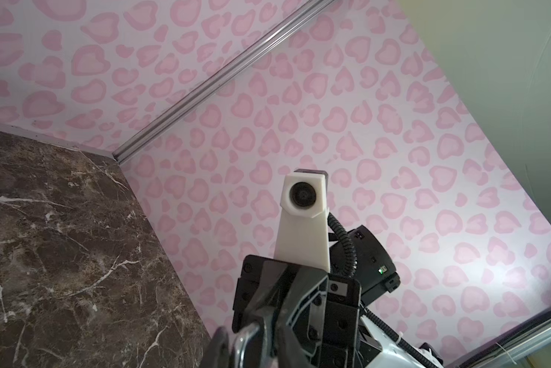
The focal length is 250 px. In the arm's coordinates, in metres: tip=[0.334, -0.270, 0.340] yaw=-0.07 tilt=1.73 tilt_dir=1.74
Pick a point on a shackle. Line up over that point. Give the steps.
Shackle: at (240, 363)
Going straight down, the gripper lands: below the image
Error right in the image ~ 0.001 m
Error up in the image ~ -0.005 m (measured in the arm's xy plane; from this camera angle, the point appears above the landing spot)
Image right, in the arm's axes = (cos(yaw), sin(yaw)) = (cos(-0.07), sin(-0.07)) = (0.998, -0.070)
Image up, in the arm's axes = (-sin(yaw), cos(yaw)) = (0.070, 0.998)
Move = error right * image right + error up * image up = 0.001 * (0.998, -0.070) + (-0.005) * (0.070, 0.998) = (0.001, -0.005) m
Goal = tip + move = (0.334, -0.270) + (0.001, -0.005) = (0.335, -0.275) m
Distance to move = sqrt(0.001**2 + (-0.005)**2) = 0.005 m
Lined up before the move (within 0.02 m)? 0.005 < 0.02, so yes
